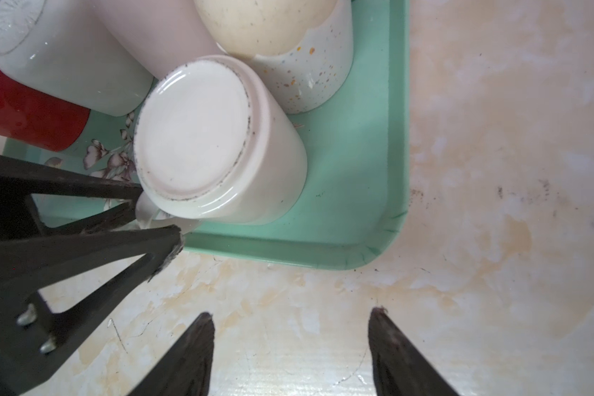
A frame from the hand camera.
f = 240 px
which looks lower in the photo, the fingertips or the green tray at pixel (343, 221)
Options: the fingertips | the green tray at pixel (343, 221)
the fingertips
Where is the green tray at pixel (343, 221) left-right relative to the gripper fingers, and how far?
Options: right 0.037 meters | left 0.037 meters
right 0.037 meters
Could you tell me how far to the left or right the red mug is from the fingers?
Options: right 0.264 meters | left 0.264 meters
left 0.264 meters
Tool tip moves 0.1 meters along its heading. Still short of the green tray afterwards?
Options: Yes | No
No
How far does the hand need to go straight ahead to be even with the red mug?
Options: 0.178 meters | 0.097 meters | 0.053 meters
0.178 meters
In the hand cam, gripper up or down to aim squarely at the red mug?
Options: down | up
up
